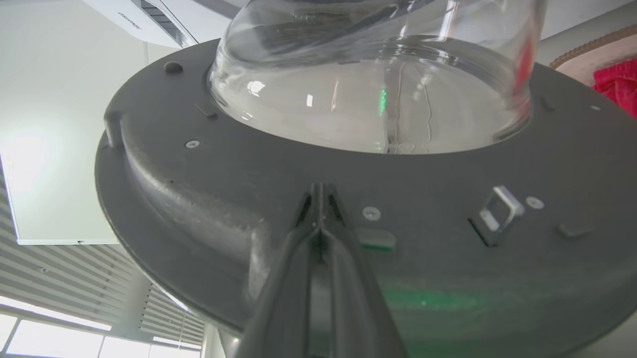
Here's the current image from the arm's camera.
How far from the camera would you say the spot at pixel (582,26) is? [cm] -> 39.3 cm
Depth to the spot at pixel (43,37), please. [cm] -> 85.7 cm
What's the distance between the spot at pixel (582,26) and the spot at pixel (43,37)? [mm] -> 1577 mm
